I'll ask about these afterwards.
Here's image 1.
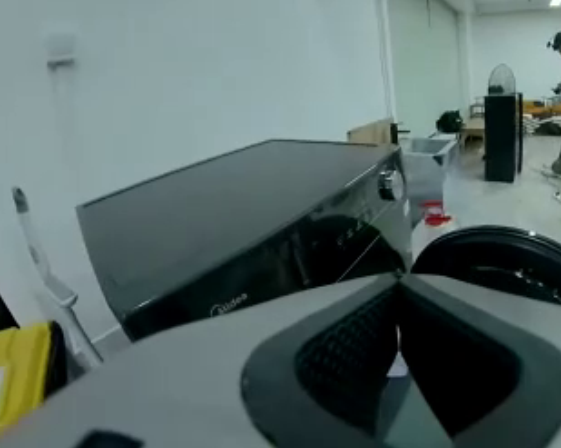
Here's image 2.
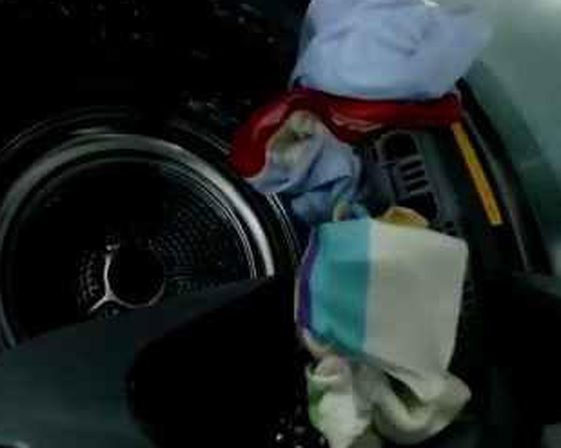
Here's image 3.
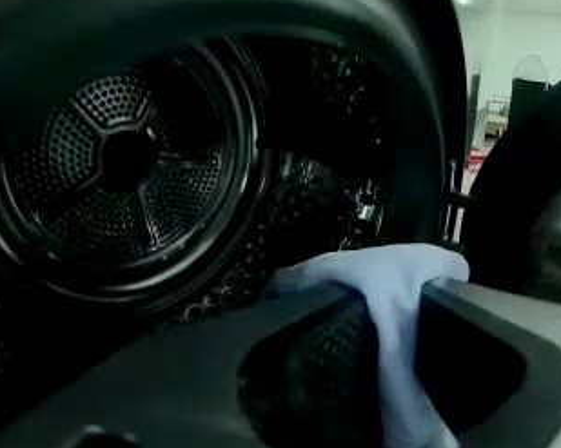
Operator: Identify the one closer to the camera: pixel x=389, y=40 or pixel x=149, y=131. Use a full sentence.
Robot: In the depth comparison of pixel x=389, y=40 and pixel x=149, y=131, the closer one is pixel x=389, y=40.
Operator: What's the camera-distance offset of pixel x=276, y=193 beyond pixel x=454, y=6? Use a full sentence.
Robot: How much farther pixel x=276, y=193 is than pixel x=454, y=6 from the camera: 51 cm.
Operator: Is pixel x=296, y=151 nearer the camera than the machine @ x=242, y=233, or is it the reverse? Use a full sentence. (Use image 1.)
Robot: Weighing pixel x=296, y=151 against the machine @ x=242, y=233 for camera distance, the nearer is the machine @ x=242, y=233.
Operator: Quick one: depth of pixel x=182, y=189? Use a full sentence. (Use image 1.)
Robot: The z-distance from the camera to pixel x=182, y=189 is 58 cm.
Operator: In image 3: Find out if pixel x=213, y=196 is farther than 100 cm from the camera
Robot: Nope
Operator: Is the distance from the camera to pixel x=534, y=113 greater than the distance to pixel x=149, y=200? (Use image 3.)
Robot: Nope
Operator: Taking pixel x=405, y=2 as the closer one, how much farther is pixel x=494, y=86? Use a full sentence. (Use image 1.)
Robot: Pixel x=494, y=86 sits deeper in the scene than pixel x=405, y=2, by 53 cm.
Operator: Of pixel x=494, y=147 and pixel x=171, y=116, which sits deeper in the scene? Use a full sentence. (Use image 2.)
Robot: Seen from the camera, of pixel x=494, y=147 and pixel x=171, y=116 the further one is pixel x=171, y=116.
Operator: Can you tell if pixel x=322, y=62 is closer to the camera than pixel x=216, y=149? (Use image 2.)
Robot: Yep
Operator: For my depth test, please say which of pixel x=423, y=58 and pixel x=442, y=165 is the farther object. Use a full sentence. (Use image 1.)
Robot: Checking pixel x=423, y=58 against pixel x=442, y=165, the farther from the camera turns out to be pixel x=423, y=58.
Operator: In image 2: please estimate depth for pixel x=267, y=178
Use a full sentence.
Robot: The picture puts pixel x=267, y=178 at a depth of 20 cm.
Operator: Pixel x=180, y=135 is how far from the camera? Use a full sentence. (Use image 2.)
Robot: Pixel x=180, y=135 appears at a camera distance of 54 cm.
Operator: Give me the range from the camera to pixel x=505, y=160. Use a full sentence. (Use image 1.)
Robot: Judging by eye, pixel x=505, y=160 is 236 cm from the camera.
